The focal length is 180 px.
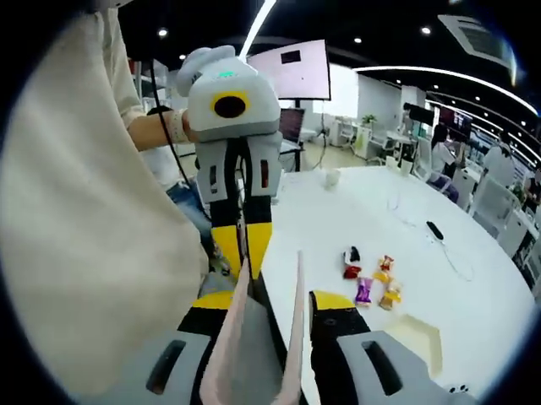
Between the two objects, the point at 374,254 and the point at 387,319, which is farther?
the point at 374,254

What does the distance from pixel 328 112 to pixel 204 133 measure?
540.4 cm

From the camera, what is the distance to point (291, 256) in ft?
1.542

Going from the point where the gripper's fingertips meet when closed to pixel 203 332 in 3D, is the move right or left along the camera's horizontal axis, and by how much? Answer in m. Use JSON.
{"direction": "left", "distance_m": 0.041}

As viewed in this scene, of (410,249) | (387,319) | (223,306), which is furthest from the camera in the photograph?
(410,249)

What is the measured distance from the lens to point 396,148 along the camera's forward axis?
2.986 metres

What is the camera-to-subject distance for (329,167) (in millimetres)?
3195

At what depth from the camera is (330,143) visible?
4.641 m

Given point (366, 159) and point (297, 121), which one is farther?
point (366, 159)

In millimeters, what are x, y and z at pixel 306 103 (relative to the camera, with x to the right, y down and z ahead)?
(897, -2951, 4285)

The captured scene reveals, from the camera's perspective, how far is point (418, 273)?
0.367 m

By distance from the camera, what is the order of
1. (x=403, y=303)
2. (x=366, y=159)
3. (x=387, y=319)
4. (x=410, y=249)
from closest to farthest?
(x=387, y=319), (x=403, y=303), (x=410, y=249), (x=366, y=159)

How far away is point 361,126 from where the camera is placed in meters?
3.548

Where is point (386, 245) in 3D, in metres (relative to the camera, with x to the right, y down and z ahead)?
(0.358, 0.114, 0.481)

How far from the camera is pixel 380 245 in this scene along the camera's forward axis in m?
0.479

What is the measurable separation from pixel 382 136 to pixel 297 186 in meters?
3.453

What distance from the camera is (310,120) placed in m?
4.531

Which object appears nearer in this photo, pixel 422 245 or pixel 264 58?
pixel 422 245

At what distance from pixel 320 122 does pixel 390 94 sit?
303.4 cm

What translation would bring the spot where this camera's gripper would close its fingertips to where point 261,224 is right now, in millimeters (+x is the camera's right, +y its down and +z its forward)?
(-21, -44, 15)

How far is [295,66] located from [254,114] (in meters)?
0.945

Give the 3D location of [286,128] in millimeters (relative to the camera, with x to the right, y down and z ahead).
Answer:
(80, -537, 1102)

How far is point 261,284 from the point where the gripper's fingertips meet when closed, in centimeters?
31.9

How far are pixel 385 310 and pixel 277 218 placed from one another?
445 mm

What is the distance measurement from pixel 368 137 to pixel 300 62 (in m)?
3.381

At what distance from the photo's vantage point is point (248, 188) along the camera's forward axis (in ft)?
0.498

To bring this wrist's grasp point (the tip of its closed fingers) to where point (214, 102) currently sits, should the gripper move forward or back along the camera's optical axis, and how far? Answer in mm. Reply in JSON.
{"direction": "back", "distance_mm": 22}
